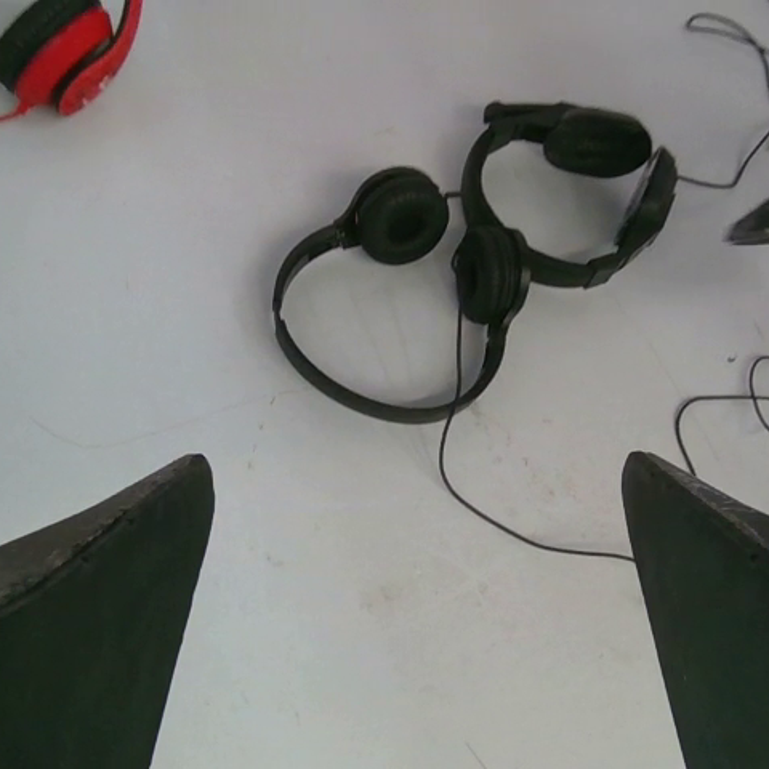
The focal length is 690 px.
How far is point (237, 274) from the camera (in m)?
0.485
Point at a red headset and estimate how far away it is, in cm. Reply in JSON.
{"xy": [58, 55], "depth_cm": 44.9}
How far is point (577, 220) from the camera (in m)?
0.596
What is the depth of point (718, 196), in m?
0.659
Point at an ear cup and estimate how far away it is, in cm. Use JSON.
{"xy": [596, 144], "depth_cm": 58.2}
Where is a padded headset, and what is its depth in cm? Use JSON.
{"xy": [393, 223], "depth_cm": 47.9}
